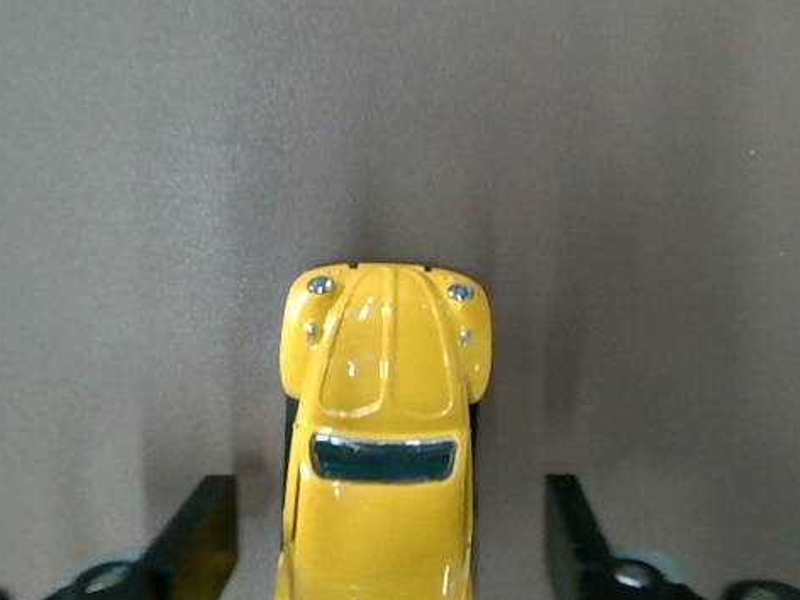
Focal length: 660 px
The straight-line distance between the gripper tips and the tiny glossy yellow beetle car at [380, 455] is 1.4 in.
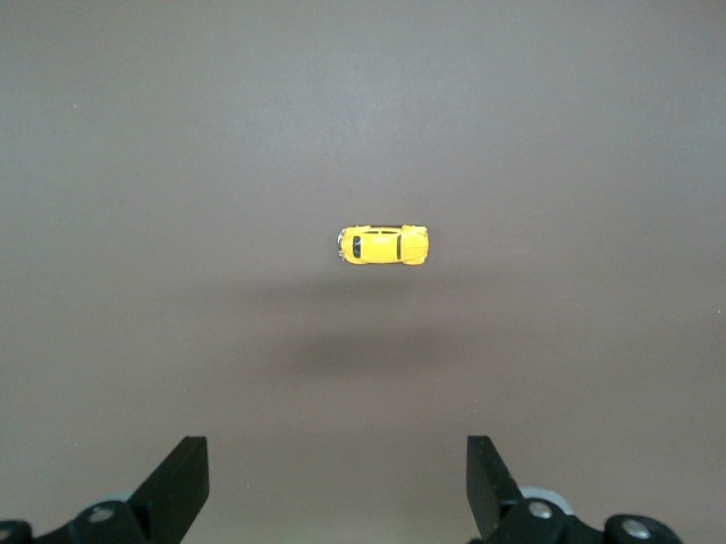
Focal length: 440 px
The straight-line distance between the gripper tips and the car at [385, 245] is 14.4 in.
